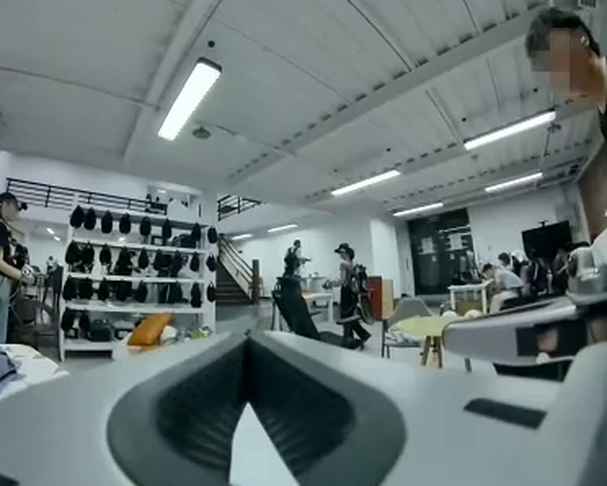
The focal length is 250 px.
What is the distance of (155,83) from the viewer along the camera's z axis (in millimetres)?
1591

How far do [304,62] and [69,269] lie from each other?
3.272m

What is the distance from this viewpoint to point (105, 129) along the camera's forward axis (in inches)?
88.85

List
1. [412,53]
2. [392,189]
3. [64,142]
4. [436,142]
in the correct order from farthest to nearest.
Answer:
[392,189] → [436,142] → [64,142] → [412,53]

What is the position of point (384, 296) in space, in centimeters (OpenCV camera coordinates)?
(164.4, 107.6, 507.3)

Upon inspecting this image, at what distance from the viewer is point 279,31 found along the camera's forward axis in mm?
1522

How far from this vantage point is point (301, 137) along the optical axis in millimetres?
3093

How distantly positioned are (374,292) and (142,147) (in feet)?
16.209

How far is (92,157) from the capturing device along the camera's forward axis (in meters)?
2.567

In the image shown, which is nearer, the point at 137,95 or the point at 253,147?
the point at 137,95

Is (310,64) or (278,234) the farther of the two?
(278,234)

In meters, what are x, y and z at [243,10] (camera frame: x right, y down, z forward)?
(-0.335, -1.657, 1.278)

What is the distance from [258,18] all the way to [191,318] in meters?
3.892

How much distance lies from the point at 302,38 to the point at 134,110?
1.958 m

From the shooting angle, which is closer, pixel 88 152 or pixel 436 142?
pixel 88 152

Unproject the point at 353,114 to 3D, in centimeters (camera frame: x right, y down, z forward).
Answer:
(60.1, -140.0, 256.8)

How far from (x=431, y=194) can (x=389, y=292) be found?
2.151m

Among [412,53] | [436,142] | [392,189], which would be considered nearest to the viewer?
[412,53]

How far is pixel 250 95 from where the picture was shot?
2.222 metres

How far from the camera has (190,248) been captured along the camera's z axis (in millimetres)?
3091

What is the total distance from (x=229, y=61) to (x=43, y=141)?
2.939m

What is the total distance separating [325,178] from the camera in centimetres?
452.6

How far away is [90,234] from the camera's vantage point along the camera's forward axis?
218.0 centimetres
